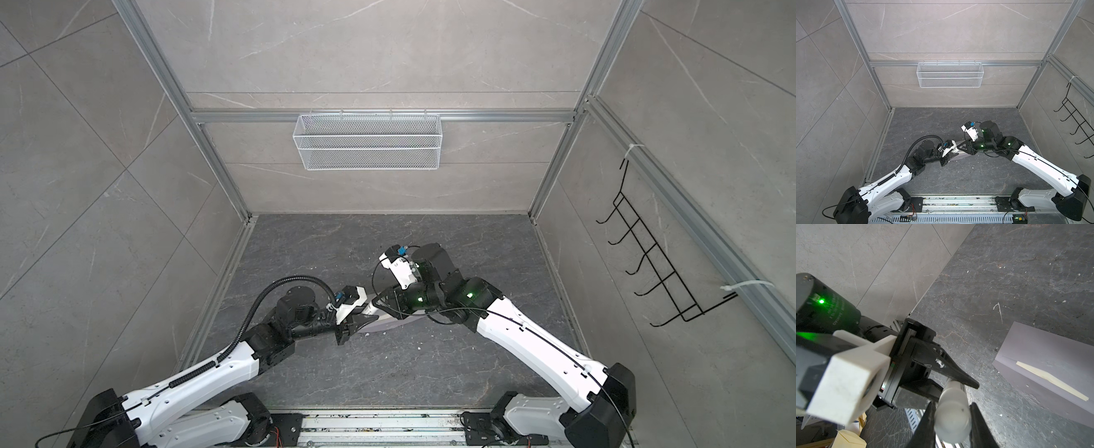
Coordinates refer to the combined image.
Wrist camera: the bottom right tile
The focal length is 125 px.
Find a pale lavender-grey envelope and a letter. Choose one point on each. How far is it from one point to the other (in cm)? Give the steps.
Pale lavender-grey envelope: at (1072, 360), depth ≈ 25.5 cm
Letter: at (1054, 381), depth ≈ 26.0 cm
Difference across the image ≈ 5.4 cm
Depth difference = 26.0 − 25.5 = 0.5 cm
Straight-line distance = √(difference across the image² + depth difference²) = √(5.4² + 0.5²) = 5.4 cm
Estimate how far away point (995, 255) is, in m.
0.451
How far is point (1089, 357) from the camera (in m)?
0.243
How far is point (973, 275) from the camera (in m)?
0.478
